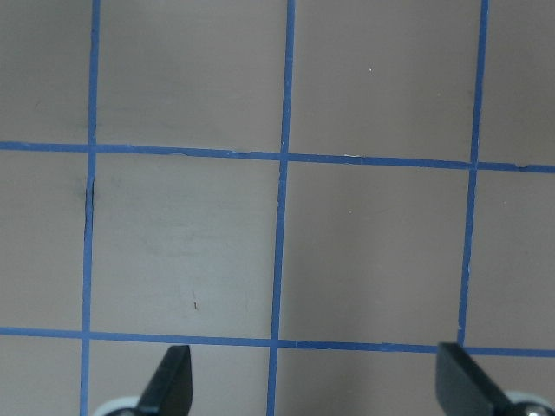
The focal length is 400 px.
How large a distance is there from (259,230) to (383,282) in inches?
6.73

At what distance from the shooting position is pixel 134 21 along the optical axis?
1.619 ft

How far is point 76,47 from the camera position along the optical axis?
0.49 m

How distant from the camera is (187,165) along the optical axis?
1.647ft

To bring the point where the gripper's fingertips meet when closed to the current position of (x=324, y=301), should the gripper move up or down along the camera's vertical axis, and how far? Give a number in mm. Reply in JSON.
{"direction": "down", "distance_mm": 61}

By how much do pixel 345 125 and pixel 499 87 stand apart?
0.652 ft

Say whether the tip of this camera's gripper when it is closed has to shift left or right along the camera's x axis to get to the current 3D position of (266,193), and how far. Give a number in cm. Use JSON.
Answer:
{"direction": "left", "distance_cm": 3.0}

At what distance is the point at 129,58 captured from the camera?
49.5 centimetres

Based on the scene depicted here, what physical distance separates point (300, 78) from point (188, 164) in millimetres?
176

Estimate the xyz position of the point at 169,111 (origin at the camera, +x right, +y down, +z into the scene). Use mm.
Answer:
(-139, -119, 499)

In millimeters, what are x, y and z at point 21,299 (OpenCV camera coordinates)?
(-329, 117, 506)

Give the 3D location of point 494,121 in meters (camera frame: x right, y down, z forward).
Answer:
(0.269, -0.108, 0.505)

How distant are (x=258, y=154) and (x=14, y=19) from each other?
13.55 inches

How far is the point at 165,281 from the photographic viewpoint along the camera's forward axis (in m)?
0.51

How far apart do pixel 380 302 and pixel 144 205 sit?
323 millimetres

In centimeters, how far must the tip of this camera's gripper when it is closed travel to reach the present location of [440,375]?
4.8

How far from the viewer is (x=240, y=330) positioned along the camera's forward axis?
1.678ft

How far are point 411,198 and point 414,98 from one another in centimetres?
12.6

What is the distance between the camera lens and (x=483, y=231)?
0.51m

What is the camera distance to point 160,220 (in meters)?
0.51

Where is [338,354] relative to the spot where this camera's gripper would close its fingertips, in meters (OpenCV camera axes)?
(0.062, 0.130, 0.354)

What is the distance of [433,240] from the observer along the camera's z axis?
510 mm
